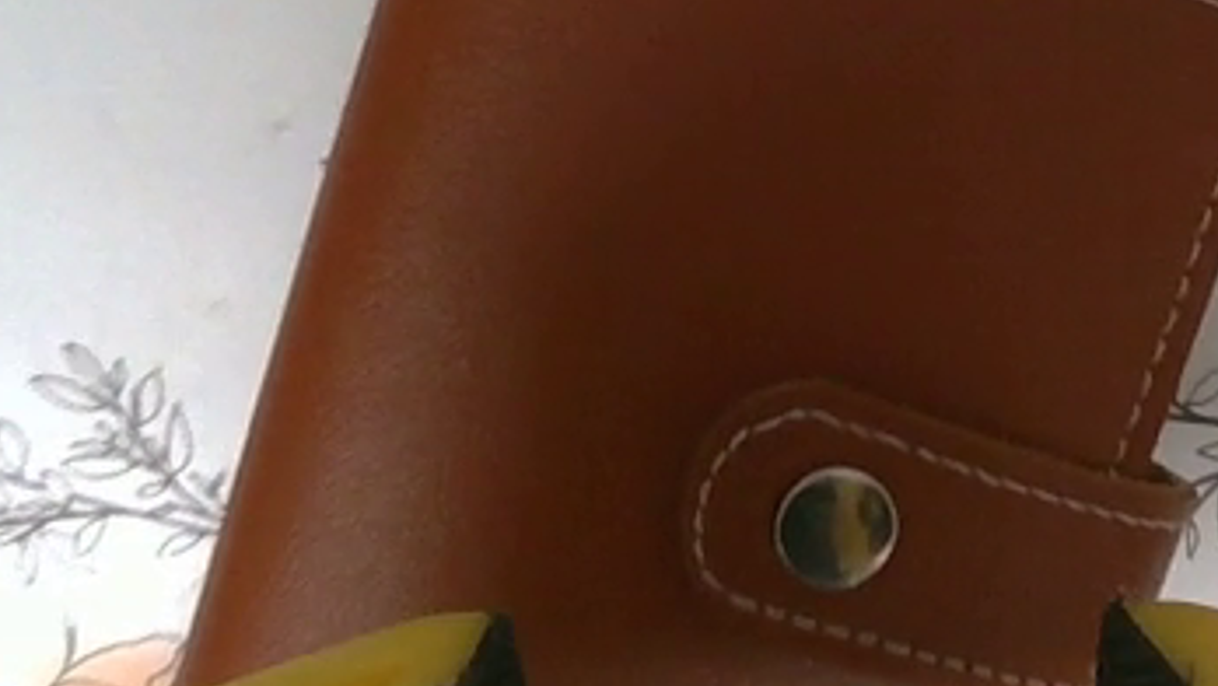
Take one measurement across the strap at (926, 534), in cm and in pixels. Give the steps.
Actual size ≈ 2.0 cm
Opposite edges: (889, 661), (959, 427)
Apparent size = √((959 − 889)² + (661 − 427)²) = 244 px
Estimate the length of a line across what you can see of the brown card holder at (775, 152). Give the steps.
Actual size ≈ 7.5 cm
Opposite edges: (291, 294), (1164, 560)
Apparent size = √((1164 − 291)² + (560 − 294)²) = 913 px
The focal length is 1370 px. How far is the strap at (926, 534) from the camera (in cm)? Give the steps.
Depth = focal length × actual size / apparent size = 1370 × 2.0 / 244 = 11.2 cm
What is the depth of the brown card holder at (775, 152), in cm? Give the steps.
Depth = focal length × actual size / apparent size = 1370 × 7.5 / 913 = 11.3 cm
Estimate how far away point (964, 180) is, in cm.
10.9
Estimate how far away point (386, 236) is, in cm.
10.8
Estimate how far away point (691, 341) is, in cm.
10.9
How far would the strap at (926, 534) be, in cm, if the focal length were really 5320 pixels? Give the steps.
Depth = focal length × actual size / apparent size = 5320 × 2.0 / 244 = 43.6 cm
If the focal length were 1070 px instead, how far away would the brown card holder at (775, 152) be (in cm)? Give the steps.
Depth = focal length × actual size / apparent size = 1070 × 7.5 / 913 = 8.8 cm
